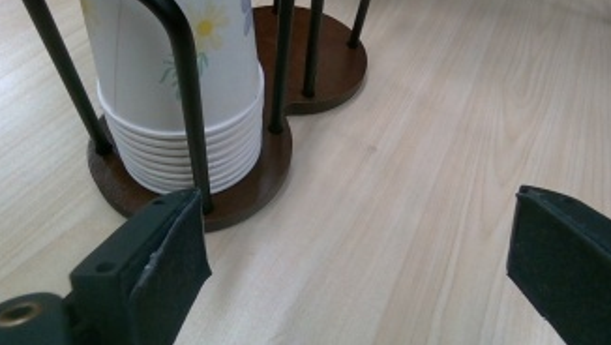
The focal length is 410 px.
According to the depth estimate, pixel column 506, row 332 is 7.4 inches from the camera.
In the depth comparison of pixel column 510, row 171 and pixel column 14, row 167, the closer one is pixel column 14, row 167.
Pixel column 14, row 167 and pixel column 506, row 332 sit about 10.2 inches from each other.
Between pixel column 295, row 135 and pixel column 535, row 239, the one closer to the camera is pixel column 535, row 239.
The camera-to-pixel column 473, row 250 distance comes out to 8.4 inches.
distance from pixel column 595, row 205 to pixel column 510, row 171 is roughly 2.1 inches
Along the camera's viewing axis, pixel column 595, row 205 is 9.5 inches out.
